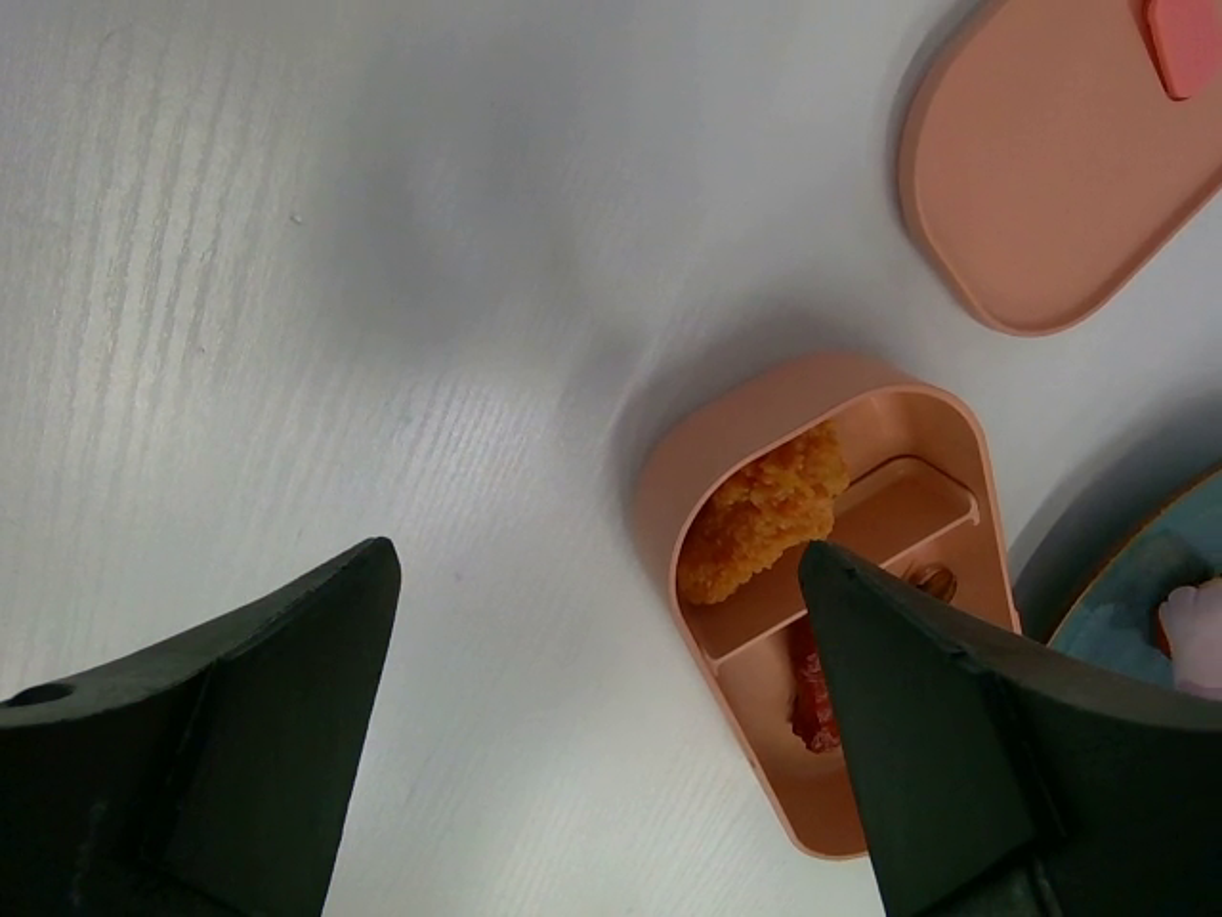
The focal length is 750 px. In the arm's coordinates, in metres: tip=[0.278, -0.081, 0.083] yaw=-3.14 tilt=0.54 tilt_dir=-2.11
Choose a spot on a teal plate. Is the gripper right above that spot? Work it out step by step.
Teal plate: pixel (1173, 553)
Spot straight below the gripper: (531, 431)
Error right in the picture ≈ 0.269 m
Error up in the picture ≈ -0.077 m
Picture right, in the arm's axes = (cos(yaw), sin(yaw)) = (cos(-3.14), sin(-3.14)) = (-1.000, -0.002)
Picture up, in the arm's axes = (-sin(yaw), cos(yaw)) = (0.002, -1.000)
Move = error right × picture right + error up × picture up = 0.269 × (-1.000, -0.002) + (-0.077) × (0.002, -1.000) = (-0.269, 0.076) m
Goal = tip + move = (0.278, -0.081) + (-0.269, 0.076) = (0.009, -0.005) m
Length of the move = √((-0.269)² + 0.076²) = 0.280 m
Lined up (within 0.02 m)? 0.280 ≥ 0.02, so no
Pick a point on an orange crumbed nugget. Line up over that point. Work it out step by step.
Orange crumbed nugget: pixel (770, 507)
Spot straight below the gripper: (531, 431)
Error right in the picture ≈ 0.057 m
Error up in the picture ≈ -0.013 m
Picture right, in the arm's axes = (cos(yaw), sin(yaw)) = (cos(-3.14), sin(-3.14)) = (-1.000, -0.002)
Picture up, in the arm's axes = (-sin(yaw), cos(yaw)) = (0.002, -1.000)
Move = error right × picture right + error up × picture up = 0.057 × (-1.000, -0.002) + (-0.013) × (0.002, -1.000) = (-0.057, 0.013) m
Goal = tip + move = (0.278, -0.081) + (-0.057, 0.013) = (0.221, -0.068) m
Length of the move = √((-0.057)² + 0.013²) = 0.058 m
Lined up to begin with (within 0.02 m)? 0.058 ≥ 0.02, so no
